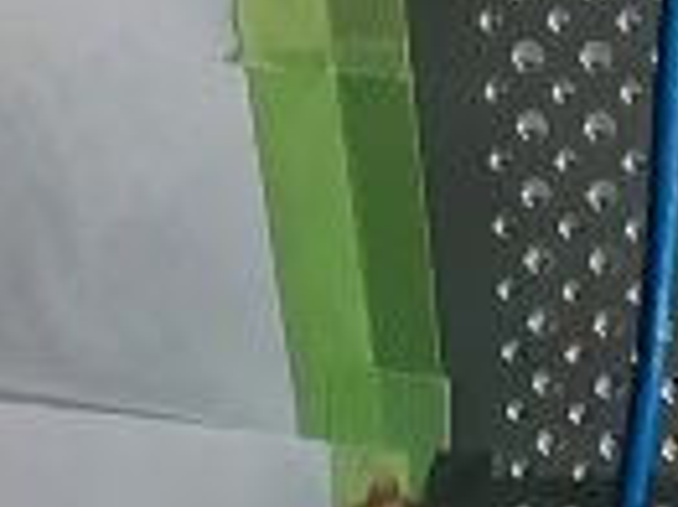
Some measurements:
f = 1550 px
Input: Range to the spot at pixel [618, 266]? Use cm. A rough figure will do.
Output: 45
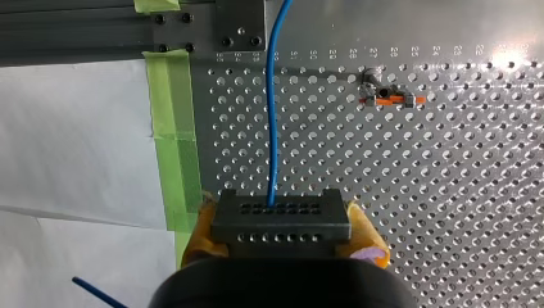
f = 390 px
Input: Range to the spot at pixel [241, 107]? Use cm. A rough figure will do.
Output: 43
